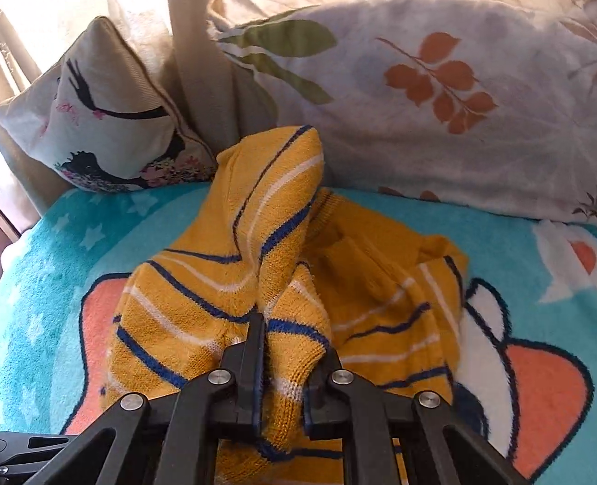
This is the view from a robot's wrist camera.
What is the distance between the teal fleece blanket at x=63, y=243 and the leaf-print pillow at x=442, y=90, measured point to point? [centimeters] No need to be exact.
about 54 cm

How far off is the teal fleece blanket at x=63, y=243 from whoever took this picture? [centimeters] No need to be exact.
about 35 cm

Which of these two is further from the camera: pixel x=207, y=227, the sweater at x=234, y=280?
pixel x=207, y=227

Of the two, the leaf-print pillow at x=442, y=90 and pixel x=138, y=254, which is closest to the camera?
the leaf-print pillow at x=442, y=90

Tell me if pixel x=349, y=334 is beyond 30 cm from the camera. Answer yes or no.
no

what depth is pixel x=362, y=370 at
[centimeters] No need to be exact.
about 16 cm

